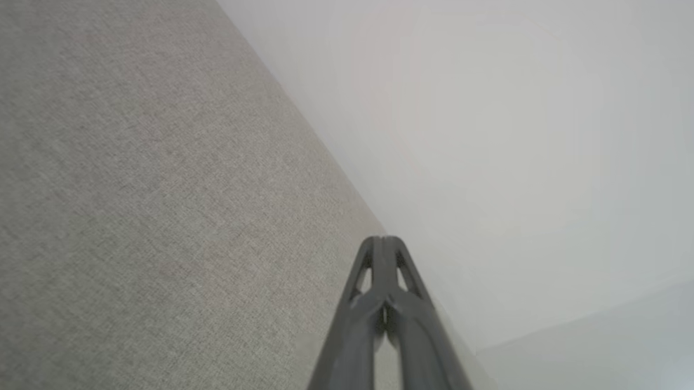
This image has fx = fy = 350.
Please give distance of point 83,143 from point 359,156. (in inches)
18.7 in

How much more distant from the viewpoint is point 117,5 than point 83,143, in inches?
2.8 in

distance camera point 348,41
(in inches)
21.3 in

Give the depth of point 107,292 relative to the camera. (in inches)
6.7 in

please estimate depth for point 359,156
(in inches)
25.1 in

distance from camera to point 515,54, in inches?
19.5 in

Estimate how far from the lens point 174,160 is. (in inches)
9.2 in

